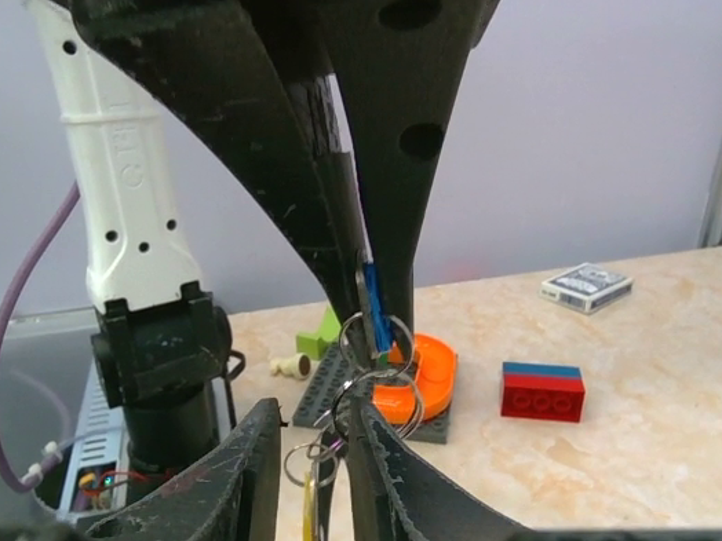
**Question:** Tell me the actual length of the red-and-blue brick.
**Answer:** 65 millimeters

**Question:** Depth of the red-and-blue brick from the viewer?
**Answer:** 485 millimeters

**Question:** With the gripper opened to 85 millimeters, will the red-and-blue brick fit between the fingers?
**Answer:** yes

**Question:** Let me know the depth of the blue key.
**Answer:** 138 millimeters

